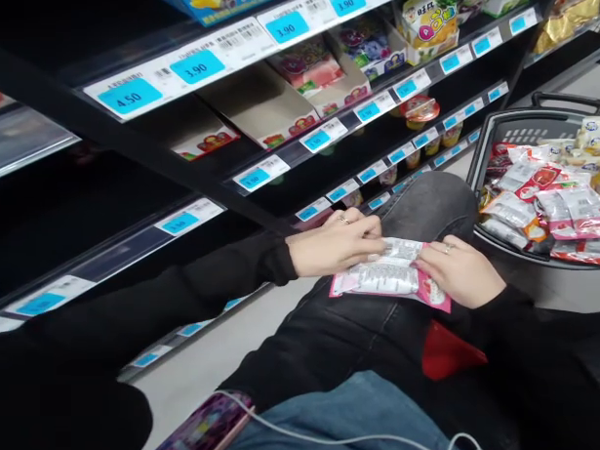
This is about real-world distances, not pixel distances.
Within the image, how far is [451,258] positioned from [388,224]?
10.7cm

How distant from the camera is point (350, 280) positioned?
13.49 inches

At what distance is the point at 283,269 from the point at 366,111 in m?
0.373

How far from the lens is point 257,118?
535 millimetres

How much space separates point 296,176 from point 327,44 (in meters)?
0.374

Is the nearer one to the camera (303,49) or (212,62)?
(212,62)

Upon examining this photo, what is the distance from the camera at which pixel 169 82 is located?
32.4 centimetres

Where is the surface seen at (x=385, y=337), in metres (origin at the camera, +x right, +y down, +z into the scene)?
(0.094, 0.164, 0.348)

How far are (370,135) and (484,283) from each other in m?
0.590

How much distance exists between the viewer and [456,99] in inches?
26.03

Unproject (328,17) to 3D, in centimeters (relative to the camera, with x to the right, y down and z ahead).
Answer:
(2.7, -29.0, 31.6)

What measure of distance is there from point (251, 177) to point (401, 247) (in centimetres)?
28.4

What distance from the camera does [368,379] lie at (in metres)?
0.311

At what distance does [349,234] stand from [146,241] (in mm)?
330

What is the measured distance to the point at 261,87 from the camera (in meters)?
0.580

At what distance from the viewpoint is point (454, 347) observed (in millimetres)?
422

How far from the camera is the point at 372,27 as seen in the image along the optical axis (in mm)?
462

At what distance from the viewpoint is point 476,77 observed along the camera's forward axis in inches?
23.93

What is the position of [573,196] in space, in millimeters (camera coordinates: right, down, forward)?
(507, -66, 466)
